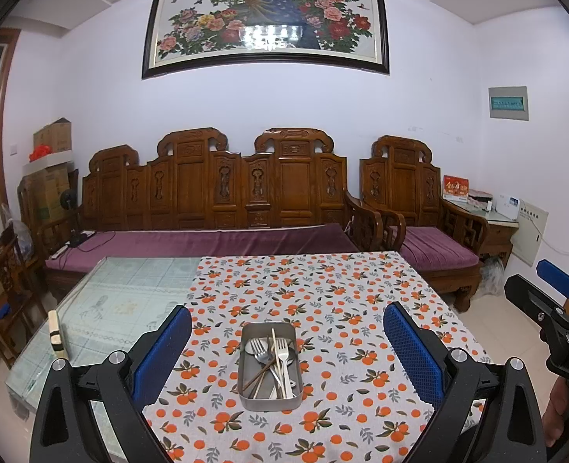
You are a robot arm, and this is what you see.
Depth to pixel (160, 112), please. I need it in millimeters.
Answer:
Maybe 1401 millimeters.
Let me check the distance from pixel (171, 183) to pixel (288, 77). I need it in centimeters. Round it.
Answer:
I get 108 centimeters.
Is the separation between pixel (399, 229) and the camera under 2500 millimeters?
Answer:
Yes.
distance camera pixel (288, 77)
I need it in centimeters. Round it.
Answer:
138 centimeters from the camera.
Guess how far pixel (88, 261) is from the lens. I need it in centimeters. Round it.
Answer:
Estimated at 106 centimeters.
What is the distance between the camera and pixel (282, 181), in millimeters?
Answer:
About 1547 millimeters.
